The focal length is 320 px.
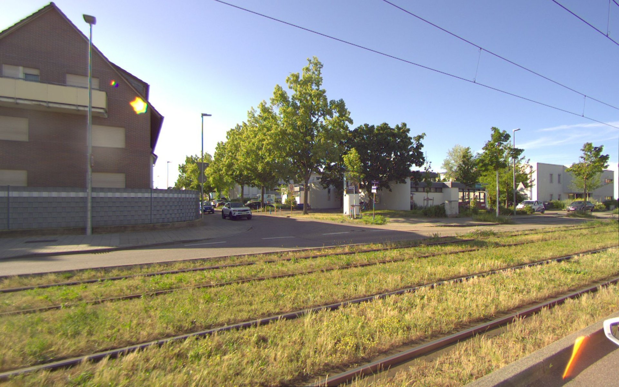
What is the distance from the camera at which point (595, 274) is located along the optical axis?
20.3 ft

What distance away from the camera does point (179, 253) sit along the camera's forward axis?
916 centimetres

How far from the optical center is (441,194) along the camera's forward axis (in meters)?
44.3

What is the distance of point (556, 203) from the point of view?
4854 centimetres

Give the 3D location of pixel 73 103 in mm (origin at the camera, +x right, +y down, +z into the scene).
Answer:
(-12986, -4870, 17314)

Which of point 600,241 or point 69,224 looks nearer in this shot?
point 600,241

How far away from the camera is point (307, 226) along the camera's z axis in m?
18.4

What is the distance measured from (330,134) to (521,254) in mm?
24688

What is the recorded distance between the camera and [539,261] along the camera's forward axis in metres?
7.19

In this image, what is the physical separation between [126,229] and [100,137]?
7968 millimetres

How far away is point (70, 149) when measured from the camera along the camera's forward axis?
18217 millimetres

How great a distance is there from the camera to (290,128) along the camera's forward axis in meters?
28.0

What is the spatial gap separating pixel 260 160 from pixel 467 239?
29754mm

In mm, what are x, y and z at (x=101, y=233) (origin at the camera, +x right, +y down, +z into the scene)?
(-8923, 1542, 13449)

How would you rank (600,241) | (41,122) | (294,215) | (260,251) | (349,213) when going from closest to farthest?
(260,251), (600,241), (41,122), (349,213), (294,215)

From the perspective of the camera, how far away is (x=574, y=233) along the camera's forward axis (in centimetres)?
1317

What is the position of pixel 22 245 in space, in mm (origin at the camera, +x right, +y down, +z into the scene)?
(-9558, 1585, 10493)

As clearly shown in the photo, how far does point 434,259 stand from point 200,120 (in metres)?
18.3

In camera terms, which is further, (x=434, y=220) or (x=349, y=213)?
(x=349, y=213)

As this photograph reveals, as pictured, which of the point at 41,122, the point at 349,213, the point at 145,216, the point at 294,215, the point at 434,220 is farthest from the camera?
the point at 294,215

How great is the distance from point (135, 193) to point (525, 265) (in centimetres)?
1517

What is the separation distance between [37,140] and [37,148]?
16.9 inches

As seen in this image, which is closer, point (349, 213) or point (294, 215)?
point (349, 213)
